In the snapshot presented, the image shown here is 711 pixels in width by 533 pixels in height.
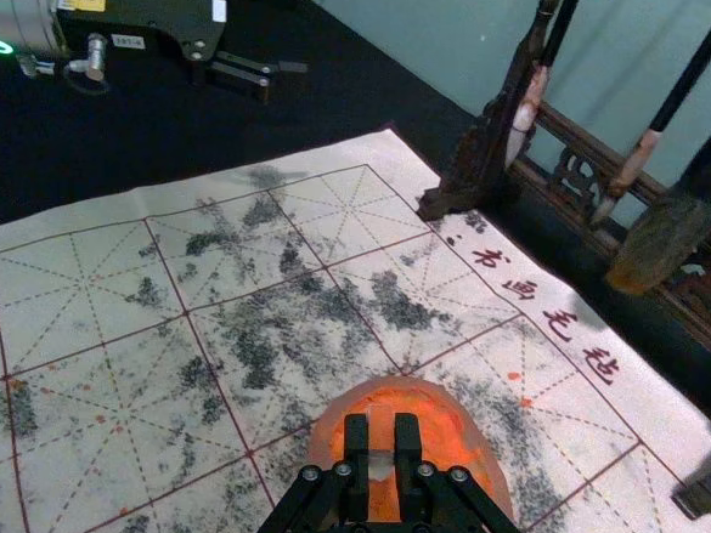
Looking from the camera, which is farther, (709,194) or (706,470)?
(706,470)

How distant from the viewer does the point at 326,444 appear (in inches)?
9.13

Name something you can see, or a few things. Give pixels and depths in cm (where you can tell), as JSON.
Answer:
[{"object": "dish", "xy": [494, 475], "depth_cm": 22.7}, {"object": "orange ink", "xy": [452, 438], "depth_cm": 24.1}, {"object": "small block", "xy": [382, 465]}]

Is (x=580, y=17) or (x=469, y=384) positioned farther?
(x=580, y=17)

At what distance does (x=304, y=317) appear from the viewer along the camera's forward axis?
0.31 m

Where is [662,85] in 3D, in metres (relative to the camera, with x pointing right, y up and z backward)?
(0.230, 0.136, -0.356)

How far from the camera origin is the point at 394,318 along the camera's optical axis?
313mm

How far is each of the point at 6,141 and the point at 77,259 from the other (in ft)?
0.54

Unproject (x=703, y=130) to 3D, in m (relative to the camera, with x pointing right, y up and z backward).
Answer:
(0.248, 0.097, -0.339)

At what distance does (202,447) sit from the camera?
0.795 feet

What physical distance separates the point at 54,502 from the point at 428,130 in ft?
1.39

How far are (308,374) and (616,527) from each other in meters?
0.18

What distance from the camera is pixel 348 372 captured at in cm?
28.2

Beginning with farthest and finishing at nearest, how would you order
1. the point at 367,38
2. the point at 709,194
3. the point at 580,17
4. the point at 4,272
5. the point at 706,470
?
the point at 367,38
the point at 580,17
the point at 4,272
the point at 706,470
the point at 709,194

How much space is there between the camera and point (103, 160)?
15.62 inches

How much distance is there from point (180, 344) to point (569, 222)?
0.26m

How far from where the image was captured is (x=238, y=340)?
289mm

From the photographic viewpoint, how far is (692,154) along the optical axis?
348 millimetres
